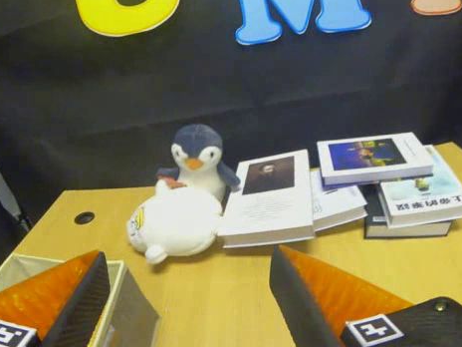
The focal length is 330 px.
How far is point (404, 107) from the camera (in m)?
0.737
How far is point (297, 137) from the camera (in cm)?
83.7
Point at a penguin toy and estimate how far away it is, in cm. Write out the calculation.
Position in the image: (202, 172)
Edges: (171, 147), (234, 173)
Apparent size = sqrt((234 - 171)^2 + (173 - 147)^2) = 68 px
Physical size ≈ 14.5 cm
Distance = focal length * physical size / apparent size = 330 * 14.5 / 68 = 70.4 cm
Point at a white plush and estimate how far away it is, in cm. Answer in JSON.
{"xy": [171, 226], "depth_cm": 54.6}
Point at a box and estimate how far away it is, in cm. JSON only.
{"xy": [122, 346], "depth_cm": 30.4}
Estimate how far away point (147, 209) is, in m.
0.583
